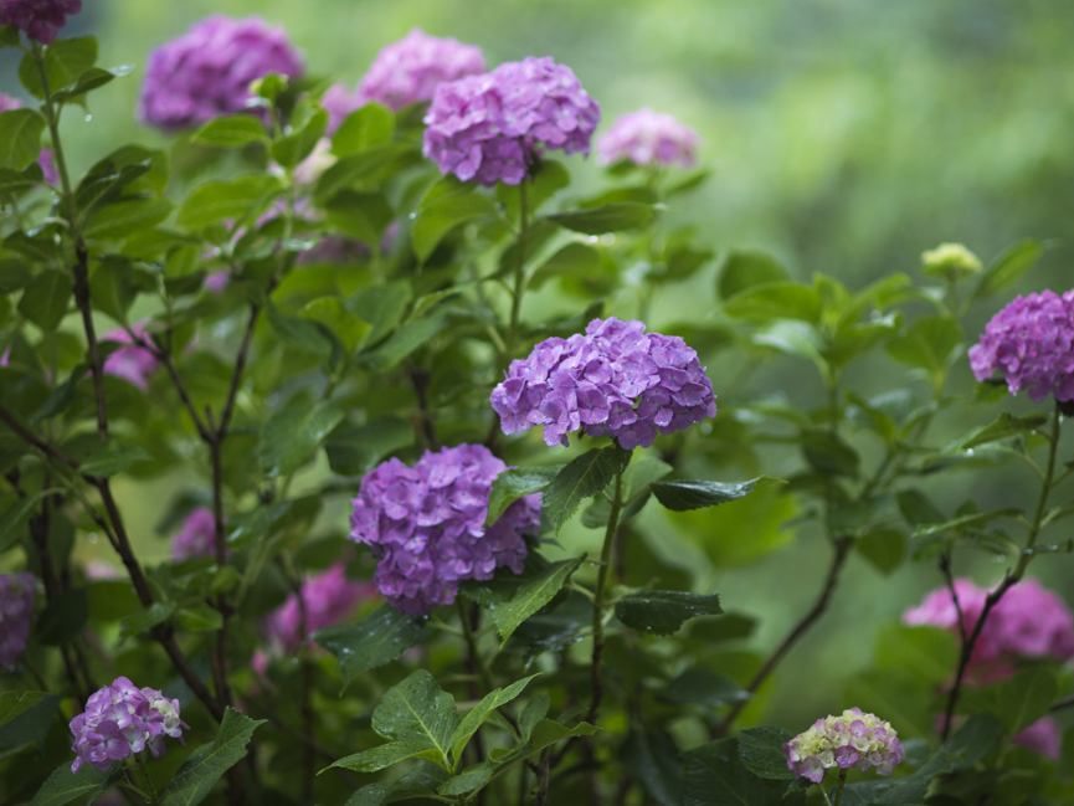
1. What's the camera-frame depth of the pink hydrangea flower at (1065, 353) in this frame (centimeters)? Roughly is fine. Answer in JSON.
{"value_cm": 112}
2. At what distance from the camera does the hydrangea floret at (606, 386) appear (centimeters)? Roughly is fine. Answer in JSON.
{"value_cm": 100}
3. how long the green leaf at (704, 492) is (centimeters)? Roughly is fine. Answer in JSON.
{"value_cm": 13}
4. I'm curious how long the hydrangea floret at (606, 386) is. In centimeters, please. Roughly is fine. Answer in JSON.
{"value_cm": 15}
